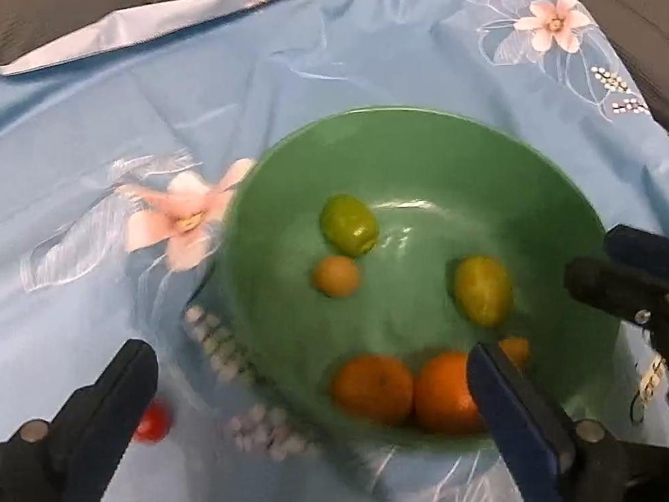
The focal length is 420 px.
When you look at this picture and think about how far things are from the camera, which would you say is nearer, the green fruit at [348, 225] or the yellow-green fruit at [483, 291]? The yellow-green fruit, it seems.
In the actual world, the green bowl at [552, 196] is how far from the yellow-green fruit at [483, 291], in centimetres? About 7.7 centimetres apart.
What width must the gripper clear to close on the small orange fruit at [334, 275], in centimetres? I'd estimate 2.9 centimetres.
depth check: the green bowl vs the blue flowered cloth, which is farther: That would be the blue flowered cloth.
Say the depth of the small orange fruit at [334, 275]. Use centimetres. Roughly 24.7 centimetres.
